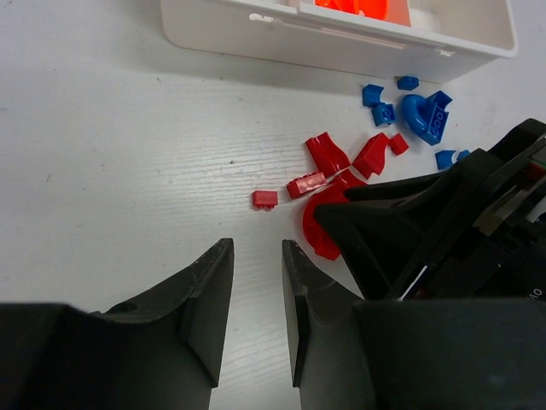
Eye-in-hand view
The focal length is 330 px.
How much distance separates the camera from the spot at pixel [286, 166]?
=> ~0.247 m
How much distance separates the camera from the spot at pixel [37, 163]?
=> ~0.190 m
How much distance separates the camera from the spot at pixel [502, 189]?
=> ~0.119 m
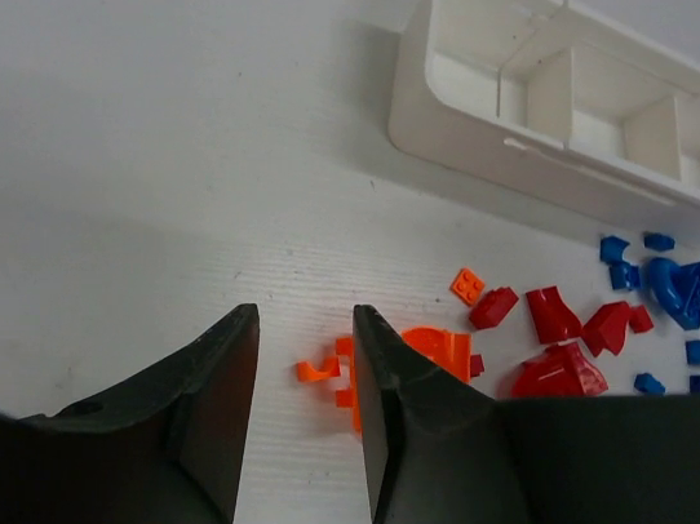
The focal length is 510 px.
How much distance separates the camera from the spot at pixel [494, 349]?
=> ~0.286 m
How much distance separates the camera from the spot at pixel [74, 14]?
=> ~0.243 m
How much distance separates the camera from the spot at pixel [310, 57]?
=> ~0.289 m
